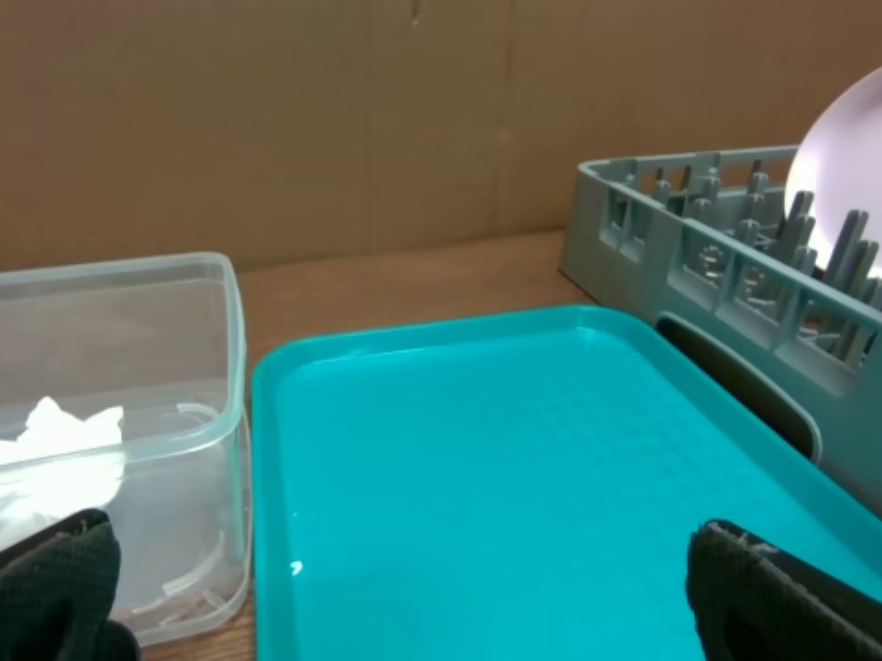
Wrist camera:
1. What lateral offset do the fingertips have to make up to be aligned with the square grey plastic dish rack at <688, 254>?
right by 205 millimetres
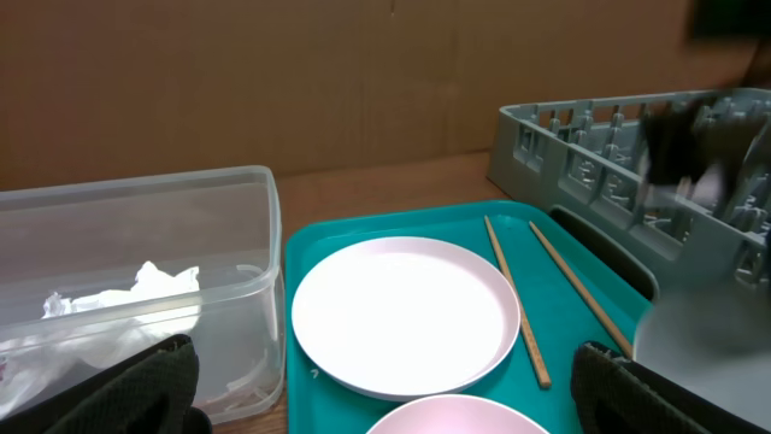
2. What lateral offset do the fingertips have to make up to be aligned with the plate at <405, 306>?
right by 17 millimetres
